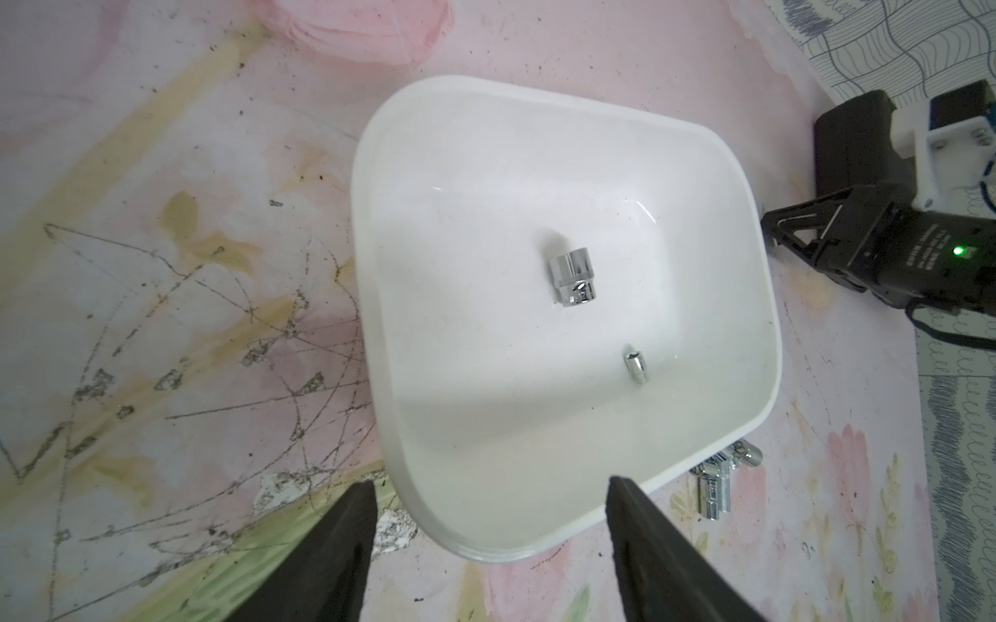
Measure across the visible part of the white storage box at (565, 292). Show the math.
Actual span ≈ 17.0 cm
Opposite edges: (535, 90), (600, 521)
Apparent span = √((600 - 535)² + (521 - 90)²) = 436 px
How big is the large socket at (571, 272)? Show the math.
Actual span ≈ 3.0 cm
Opposite edges: (566, 253), (580, 303)
Apparent span = √((580 - 566)² + (303 - 253)²) = 52 px
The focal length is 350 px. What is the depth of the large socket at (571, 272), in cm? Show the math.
Distance from the camera = focal length × actual span / apparent span = 350 × 3.0 / 52 = 20.2 cm
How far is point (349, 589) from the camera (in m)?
0.081
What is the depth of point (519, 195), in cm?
21.2
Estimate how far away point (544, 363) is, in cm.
20.8
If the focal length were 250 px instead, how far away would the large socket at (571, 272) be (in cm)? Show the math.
Distance from the camera = focal length × actual span / apparent span = 250 × 3.0 / 52 = 14.4 cm
